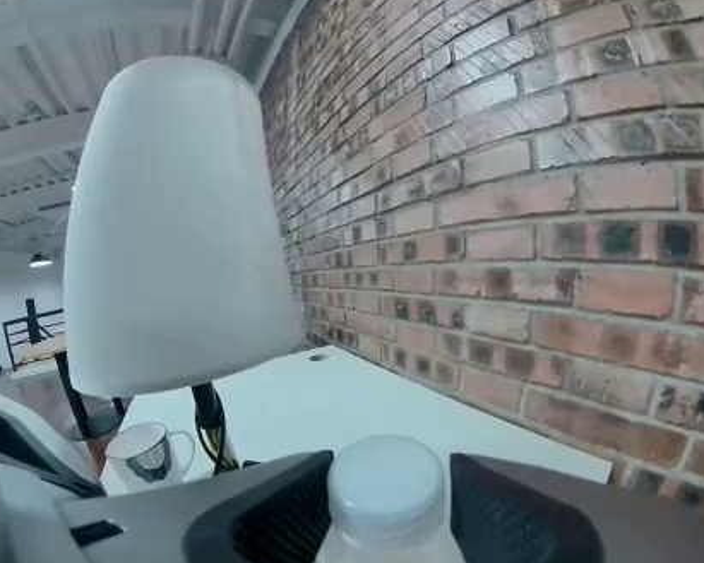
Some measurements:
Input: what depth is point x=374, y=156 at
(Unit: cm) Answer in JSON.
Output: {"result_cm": 60.8}
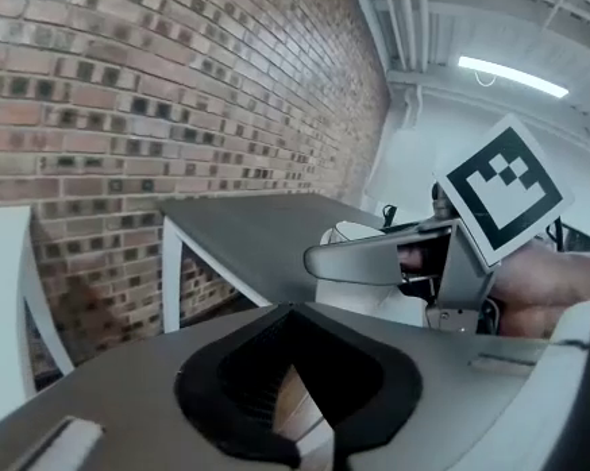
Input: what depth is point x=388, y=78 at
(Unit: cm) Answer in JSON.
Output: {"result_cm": 206.9}
